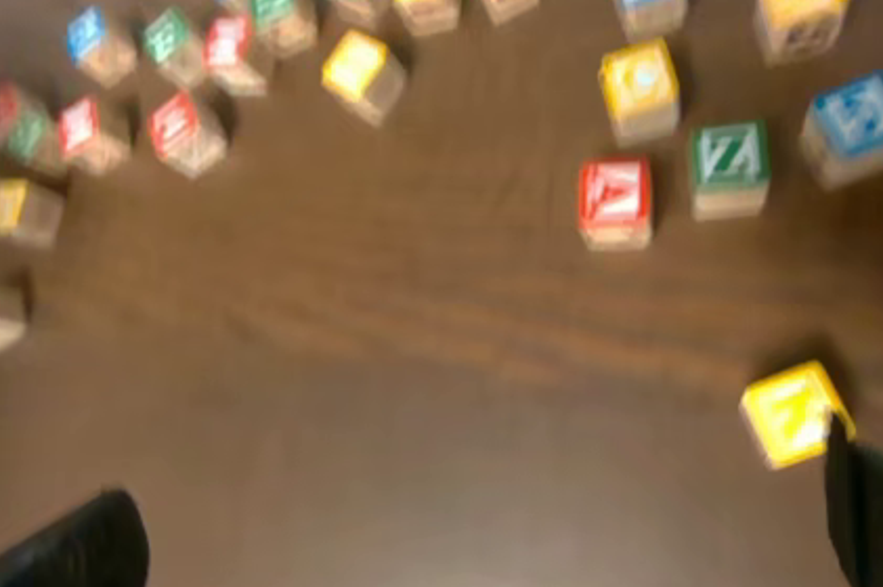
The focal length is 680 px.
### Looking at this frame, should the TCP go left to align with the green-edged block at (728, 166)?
No.

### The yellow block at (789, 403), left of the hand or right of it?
Right.

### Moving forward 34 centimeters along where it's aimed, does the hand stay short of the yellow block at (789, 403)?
No.

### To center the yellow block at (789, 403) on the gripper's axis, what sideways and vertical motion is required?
12.3 centimeters right / 8.0 centimeters down.

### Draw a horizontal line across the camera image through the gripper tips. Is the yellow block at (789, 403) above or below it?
Above.

